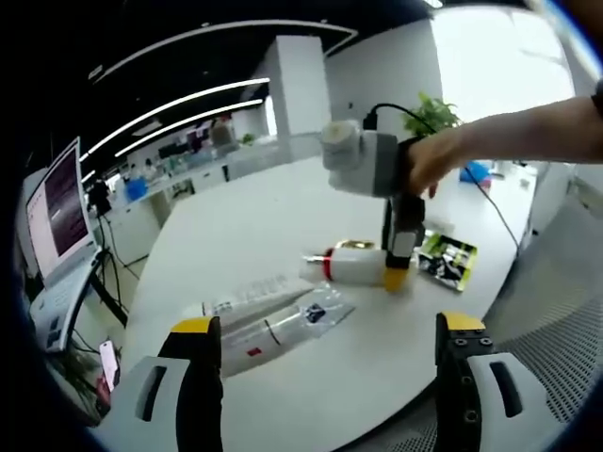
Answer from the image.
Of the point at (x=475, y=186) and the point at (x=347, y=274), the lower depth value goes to the point at (x=347, y=274).
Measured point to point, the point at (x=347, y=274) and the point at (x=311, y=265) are 7.5 cm apart.
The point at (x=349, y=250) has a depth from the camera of 27.9 cm.
